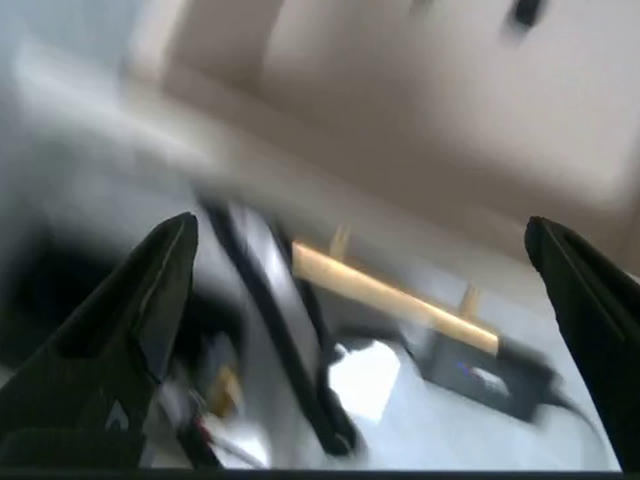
| depth at the surface at (524,74) | 36.5 centimeters. |
| the surface at (543,163) to the surface at (598,42) dist | 11.4 centimeters. |
| the surface at (376,106) depth estimate | 37.2 centimeters. |
| direct distance the surface at (634,163)–the surface at (376,106) | 21.7 centimeters. |
| viewer distance to the surface at (427,96) | 37.0 centimeters. |
| dist the surface at (524,74) to the surface at (382,130) | 13.0 centimeters. |
| camera depth of the surface at (634,163) | 34.8 centimeters. |
